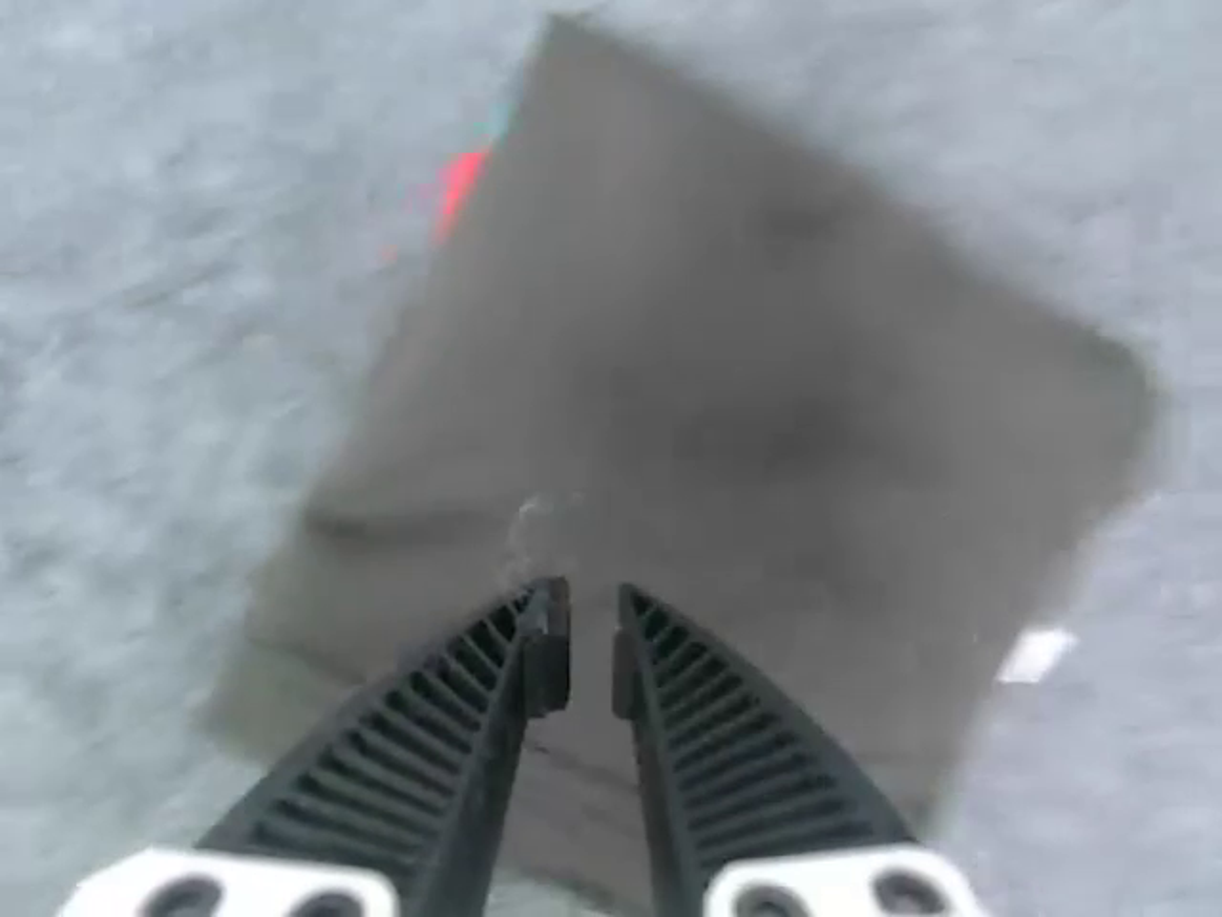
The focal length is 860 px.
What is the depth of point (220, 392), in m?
0.21
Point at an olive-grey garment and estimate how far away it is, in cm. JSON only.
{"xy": [694, 371], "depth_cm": 24.7}
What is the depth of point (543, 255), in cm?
23.8
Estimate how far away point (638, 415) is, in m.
0.24
